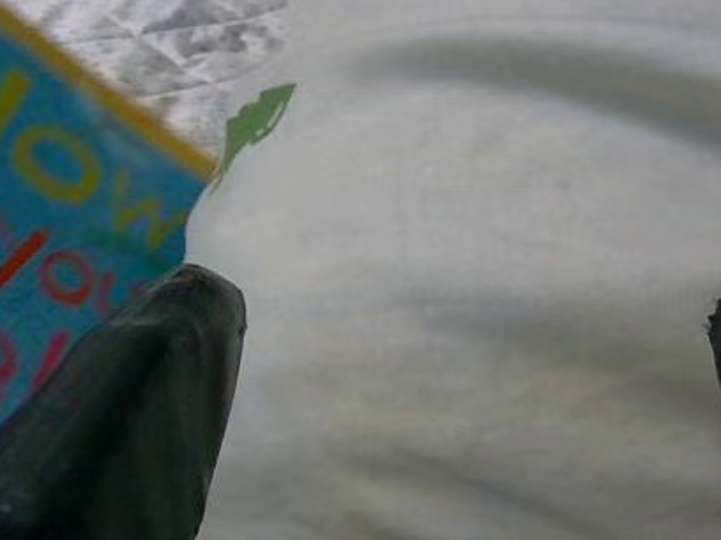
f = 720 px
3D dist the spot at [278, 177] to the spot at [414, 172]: 5cm
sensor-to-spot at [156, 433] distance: 7cm
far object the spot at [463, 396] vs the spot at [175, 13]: The spot at [175, 13]
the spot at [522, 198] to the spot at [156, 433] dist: 10cm
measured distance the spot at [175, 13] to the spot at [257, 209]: 48cm
